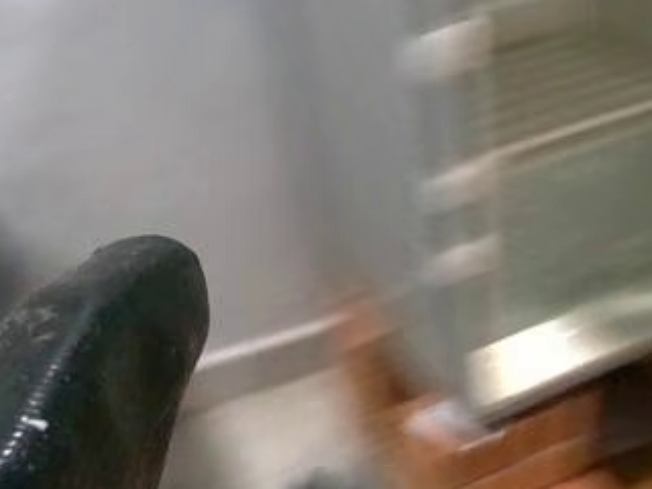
the spot at (516, 483) camera range: 969 mm
the spot at (109, 327) to the spot at (390, 310) straight line: 869 mm
real distance the spot at (614, 88) to the spot at (121, 439): 937 mm
camera distance difference the spot at (351, 367) vs the spot at (109, 327): 1021 mm
